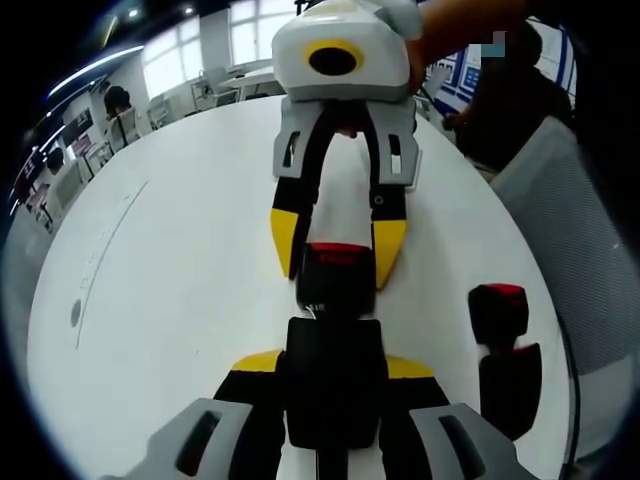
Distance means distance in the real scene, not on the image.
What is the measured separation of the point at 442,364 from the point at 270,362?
0.119 m

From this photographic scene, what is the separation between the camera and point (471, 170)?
0.904ft

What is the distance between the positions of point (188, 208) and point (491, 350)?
33.5 cm

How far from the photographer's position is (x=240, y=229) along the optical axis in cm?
18.6

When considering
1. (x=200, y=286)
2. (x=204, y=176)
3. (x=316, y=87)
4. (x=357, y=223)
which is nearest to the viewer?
(x=316, y=87)

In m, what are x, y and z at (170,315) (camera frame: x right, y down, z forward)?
(-0.133, 0.050, 0.135)

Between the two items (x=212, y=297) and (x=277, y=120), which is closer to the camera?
(x=212, y=297)

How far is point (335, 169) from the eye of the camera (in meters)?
0.243

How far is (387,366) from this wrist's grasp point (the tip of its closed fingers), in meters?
0.037

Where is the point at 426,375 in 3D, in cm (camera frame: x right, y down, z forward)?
(4.3, 5.3, 7.6)

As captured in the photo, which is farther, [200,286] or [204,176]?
[204,176]

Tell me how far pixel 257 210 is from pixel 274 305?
104 mm

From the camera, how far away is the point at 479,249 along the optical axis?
18.3 cm

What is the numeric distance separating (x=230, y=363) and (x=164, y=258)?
0.129 metres

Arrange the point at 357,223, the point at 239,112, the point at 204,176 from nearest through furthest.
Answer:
the point at 357,223
the point at 204,176
the point at 239,112

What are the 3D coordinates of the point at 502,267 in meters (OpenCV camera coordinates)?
(0.186, 0.013, 0.171)

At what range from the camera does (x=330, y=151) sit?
0.271m

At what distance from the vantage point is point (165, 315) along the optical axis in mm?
134

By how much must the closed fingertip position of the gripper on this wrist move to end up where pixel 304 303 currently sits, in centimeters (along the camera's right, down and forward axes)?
(-1.9, -2.8, 1.4)

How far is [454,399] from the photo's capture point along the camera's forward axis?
0.107m

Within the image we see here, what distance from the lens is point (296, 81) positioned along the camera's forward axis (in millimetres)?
90

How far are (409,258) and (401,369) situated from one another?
0.109 metres

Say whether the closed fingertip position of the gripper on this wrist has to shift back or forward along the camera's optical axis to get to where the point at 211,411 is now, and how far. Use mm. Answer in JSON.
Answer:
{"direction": "back", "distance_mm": 67}

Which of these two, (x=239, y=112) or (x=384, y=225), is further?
(x=239, y=112)

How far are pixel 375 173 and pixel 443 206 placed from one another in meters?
0.135

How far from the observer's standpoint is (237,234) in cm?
18.4

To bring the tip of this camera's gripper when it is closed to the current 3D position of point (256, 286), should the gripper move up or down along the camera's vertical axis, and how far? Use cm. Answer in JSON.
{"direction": "up", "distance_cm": 3.5}
